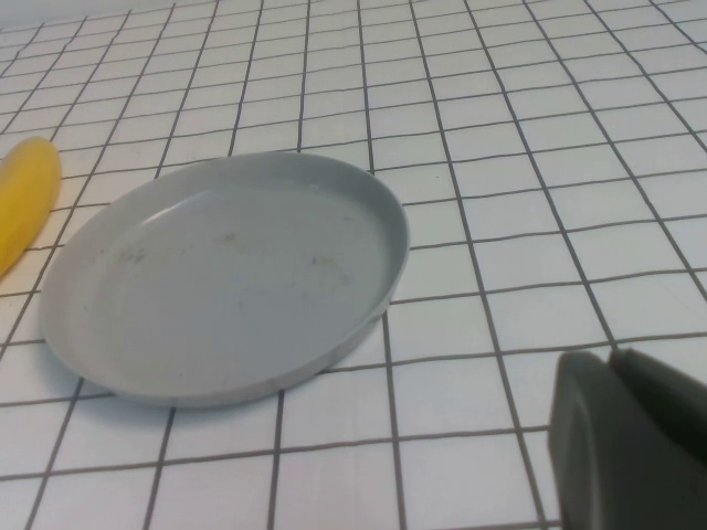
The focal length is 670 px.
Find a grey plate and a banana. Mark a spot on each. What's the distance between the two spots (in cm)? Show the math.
Grey plate: pixel (227, 281), depth: about 35.8 cm
Banana: pixel (30, 170), depth: about 43.0 cm
Gap in the image plane: about 15.5 cm
Depth gap = 43.0 - 35.8 = 7.2 cm
Total distance = sqrt(gap in the image plane^2 + depth gap^2) = sqrt(15.5^2 + 7.2^2) = 17.1 cm
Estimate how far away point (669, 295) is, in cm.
31.0
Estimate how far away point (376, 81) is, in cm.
50.7
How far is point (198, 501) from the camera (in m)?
0.263
